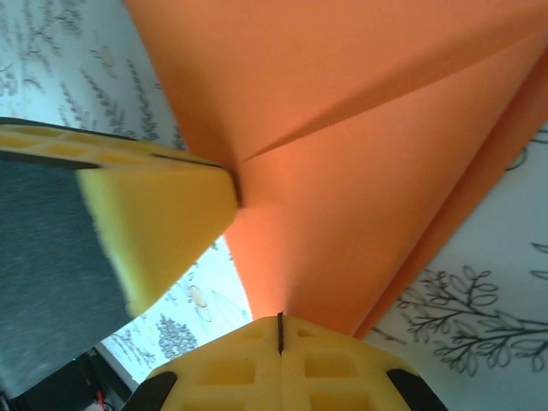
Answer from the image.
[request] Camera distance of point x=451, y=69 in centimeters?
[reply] Around 5.2 cm.
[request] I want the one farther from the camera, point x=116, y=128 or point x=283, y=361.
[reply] Point x=116, y=128.
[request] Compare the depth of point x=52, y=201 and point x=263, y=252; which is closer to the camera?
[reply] Point x=52, y=201.
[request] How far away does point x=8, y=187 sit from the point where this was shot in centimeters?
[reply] Around 6.0 cm.
